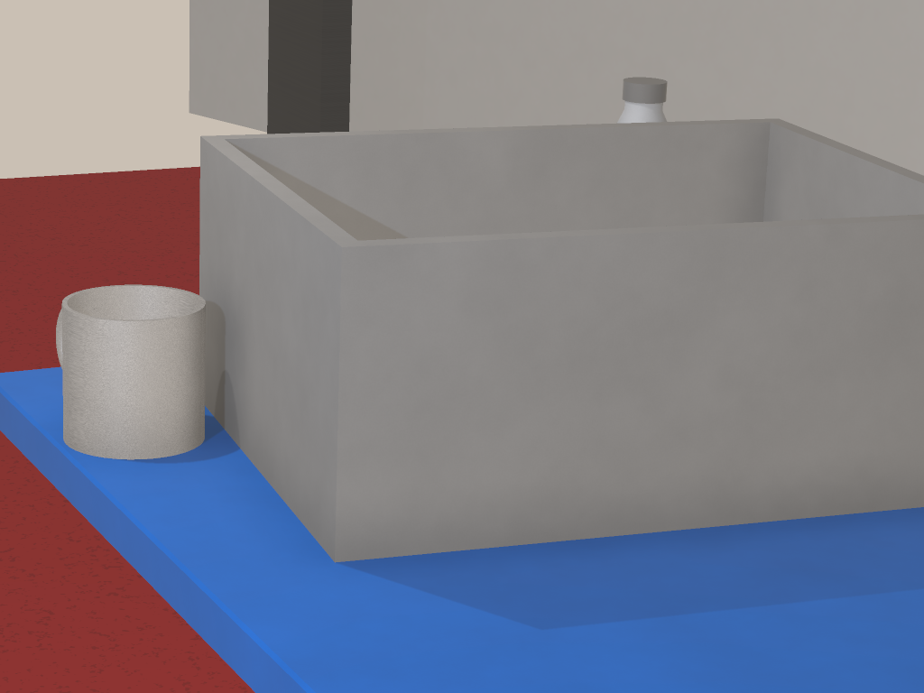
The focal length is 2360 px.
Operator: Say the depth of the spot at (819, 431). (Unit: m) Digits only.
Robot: 1.32
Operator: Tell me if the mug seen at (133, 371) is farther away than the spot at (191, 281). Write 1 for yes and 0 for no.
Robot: 0
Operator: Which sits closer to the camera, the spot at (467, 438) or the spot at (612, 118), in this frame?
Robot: spot at (467, 438)
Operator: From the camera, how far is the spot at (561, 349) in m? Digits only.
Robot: 1.25
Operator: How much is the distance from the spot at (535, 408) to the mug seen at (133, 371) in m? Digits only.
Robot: 0.26
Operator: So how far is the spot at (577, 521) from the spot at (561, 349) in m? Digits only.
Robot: 0.10
